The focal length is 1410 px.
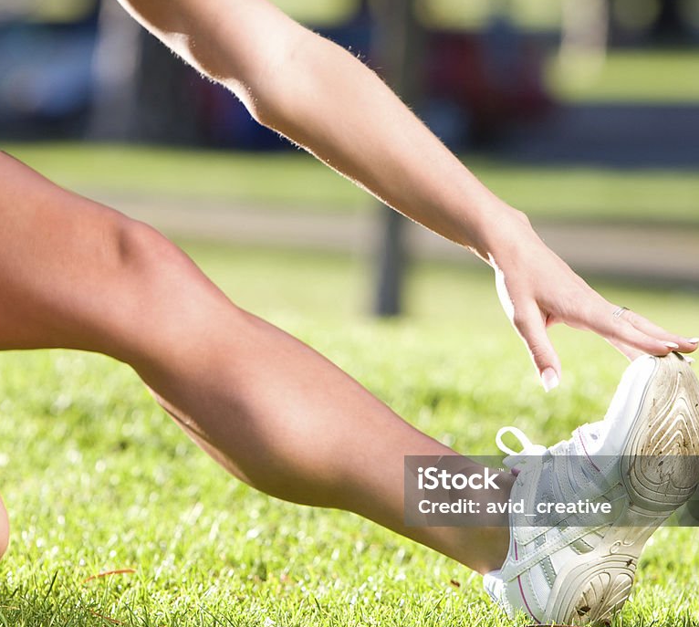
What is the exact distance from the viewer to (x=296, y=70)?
95.8 inches

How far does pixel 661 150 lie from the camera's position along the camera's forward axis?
19.6 metres

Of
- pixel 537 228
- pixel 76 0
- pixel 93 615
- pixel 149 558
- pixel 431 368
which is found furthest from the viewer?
pixel 76 0

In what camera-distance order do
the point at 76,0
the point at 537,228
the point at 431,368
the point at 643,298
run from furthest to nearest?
the point at 76,0, the point at 537,228, the point at 643,298, the point at 431,368

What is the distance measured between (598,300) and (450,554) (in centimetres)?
50

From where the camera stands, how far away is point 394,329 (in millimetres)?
6074

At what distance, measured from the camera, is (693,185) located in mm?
15756

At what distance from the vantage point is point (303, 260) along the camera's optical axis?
10.7 m

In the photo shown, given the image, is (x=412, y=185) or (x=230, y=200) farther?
(x=230, y=200)

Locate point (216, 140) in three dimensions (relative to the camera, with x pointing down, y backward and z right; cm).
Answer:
(-228, -1861, -175)

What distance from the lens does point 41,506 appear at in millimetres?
3071

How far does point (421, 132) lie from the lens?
2.35 m

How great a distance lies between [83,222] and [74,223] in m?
0.02

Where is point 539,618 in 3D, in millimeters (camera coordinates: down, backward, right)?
(480, -2223, 300)

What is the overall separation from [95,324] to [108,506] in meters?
0.95

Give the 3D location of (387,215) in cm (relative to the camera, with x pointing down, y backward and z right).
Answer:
(-52, -758, 20)

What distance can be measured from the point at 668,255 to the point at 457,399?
7.28 m

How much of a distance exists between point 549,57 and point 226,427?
20.3m

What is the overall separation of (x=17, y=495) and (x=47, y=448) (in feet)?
1.68

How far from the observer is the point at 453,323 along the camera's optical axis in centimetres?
879

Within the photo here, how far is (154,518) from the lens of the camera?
3.04 meters

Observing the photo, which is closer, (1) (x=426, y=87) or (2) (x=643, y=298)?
(2) (x=643, y=298)

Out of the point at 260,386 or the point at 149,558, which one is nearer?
the point at 260,386
